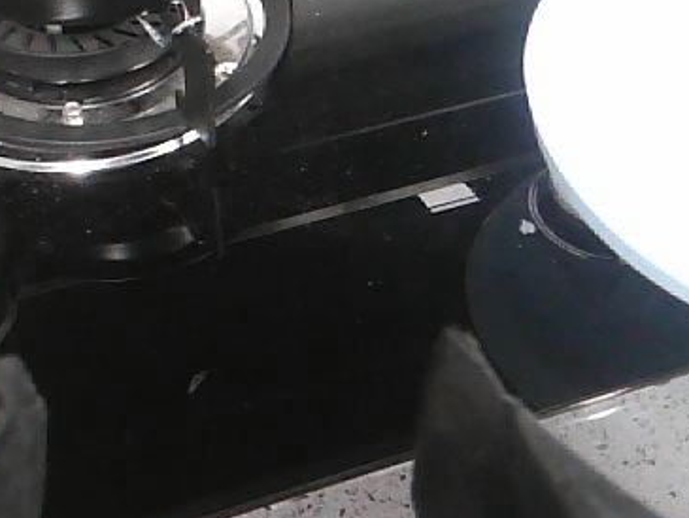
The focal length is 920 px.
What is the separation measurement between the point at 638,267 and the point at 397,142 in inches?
5.35

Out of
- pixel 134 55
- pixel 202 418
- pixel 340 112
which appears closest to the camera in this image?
pixel 202 418

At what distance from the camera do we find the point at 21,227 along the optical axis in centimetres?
34.7

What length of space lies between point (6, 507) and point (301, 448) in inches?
8.02

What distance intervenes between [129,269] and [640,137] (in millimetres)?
183

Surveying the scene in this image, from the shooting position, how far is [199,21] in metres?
0.335

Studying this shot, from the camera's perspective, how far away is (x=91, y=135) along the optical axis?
1.185 ft

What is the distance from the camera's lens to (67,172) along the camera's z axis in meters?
0.361

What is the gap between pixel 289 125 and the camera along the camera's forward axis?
15.43 inches

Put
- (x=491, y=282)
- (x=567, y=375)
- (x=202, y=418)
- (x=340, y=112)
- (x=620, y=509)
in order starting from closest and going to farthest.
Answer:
(x=620, y=509)
(x=202, y=418)
(x=567, y=375)
(x=491, y=282)
(x=340, y=112)

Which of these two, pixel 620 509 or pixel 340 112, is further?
pixel 340 112

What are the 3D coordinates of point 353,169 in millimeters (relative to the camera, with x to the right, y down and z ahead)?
(4, -37, 378)

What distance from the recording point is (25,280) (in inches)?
13.08

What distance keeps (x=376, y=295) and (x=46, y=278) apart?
0.398 ft

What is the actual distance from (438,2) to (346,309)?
0.619 ft

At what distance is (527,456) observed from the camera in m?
0.093

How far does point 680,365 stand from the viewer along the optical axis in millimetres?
329

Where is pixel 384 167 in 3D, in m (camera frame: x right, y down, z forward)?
(0.016, -0.037, 0.379)

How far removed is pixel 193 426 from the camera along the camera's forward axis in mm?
301

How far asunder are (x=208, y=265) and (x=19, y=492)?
24.1cm

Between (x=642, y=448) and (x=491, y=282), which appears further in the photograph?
(x=491, y=282)

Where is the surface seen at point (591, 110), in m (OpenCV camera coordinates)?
(0.082, -0.049, 0.317)
